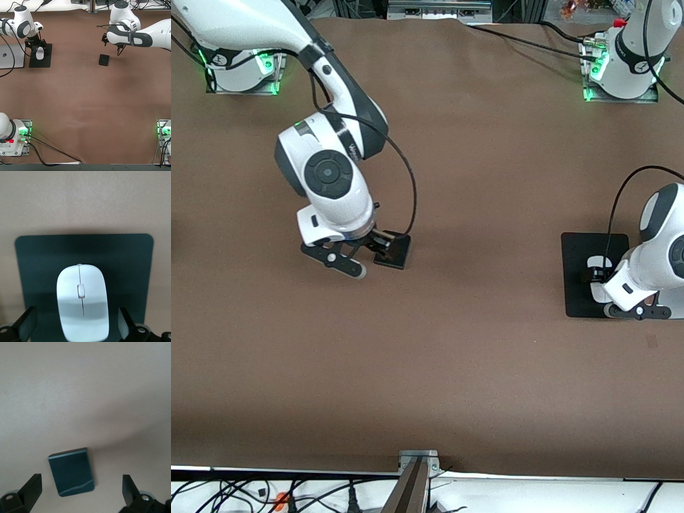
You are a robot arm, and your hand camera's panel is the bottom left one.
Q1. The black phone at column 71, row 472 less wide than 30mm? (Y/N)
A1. N

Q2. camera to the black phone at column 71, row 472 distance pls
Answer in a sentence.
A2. From the lens, the black phone at column 71, row 472 is about 255mm away.

